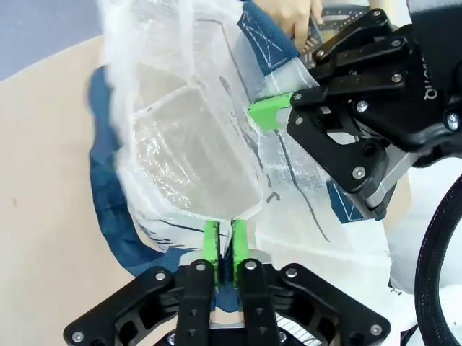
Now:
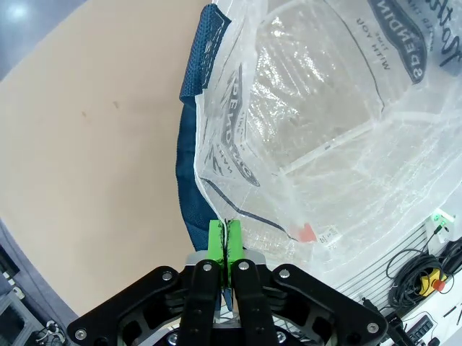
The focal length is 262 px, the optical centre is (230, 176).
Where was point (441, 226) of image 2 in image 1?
hidden
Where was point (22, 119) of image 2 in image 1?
out of view
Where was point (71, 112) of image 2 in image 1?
out of view
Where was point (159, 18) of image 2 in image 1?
[59, 118]
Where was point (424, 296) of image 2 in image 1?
out of view
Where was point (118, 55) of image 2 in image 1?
[19, 150]
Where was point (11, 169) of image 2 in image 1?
out of view
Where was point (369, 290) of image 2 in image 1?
out of view
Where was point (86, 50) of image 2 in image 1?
out of view
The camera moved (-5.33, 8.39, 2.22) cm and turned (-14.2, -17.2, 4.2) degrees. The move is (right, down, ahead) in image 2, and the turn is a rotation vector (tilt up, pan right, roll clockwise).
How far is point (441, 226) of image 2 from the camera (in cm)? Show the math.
In image 1: hidden, so can't triangulate
Depth ≈ 59.8 cm
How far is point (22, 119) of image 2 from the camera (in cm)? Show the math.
In image 1: out of view, so can't triangulate
Depth ≈ 35.6 cm
